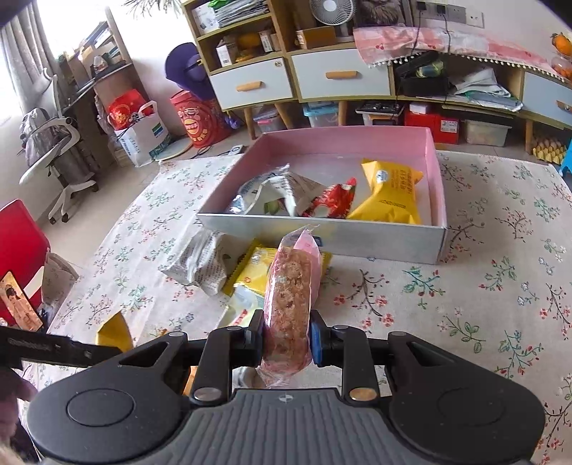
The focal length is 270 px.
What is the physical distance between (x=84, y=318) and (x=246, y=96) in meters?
1.068

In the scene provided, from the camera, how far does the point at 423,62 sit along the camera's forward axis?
656 mm

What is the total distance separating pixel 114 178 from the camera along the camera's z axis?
1.598m

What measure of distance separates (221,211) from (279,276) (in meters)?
0.205

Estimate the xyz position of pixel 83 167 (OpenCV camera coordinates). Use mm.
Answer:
(-1741, -731, 1684)

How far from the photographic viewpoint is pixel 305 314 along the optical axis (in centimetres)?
12.0

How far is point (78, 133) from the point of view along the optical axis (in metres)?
1.344

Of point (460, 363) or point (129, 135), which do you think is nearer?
point (460, 363)

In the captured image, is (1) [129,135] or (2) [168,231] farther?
(1) [129,135]

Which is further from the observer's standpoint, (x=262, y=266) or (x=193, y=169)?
(x=193, y=169)

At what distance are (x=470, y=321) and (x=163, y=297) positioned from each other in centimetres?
30.9

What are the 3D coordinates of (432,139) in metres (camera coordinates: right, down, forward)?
(0.175, -0.137, 0.266)

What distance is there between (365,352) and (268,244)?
8.02 inches

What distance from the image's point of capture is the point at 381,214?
0.221 metres

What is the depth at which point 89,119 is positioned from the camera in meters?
1.421

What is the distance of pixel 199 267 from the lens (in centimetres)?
24.7

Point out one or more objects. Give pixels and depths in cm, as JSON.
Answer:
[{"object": "yellow packet", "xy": [250, 268], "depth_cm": 24.6}, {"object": "crumpled silver bag", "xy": [200, 263], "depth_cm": 24.7}, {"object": "pink-lined cardboard box", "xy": [324, 238], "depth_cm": 23.7}, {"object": "cloth", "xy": [501, 272], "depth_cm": 19.0}]

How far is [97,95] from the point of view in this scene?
1.166 meters
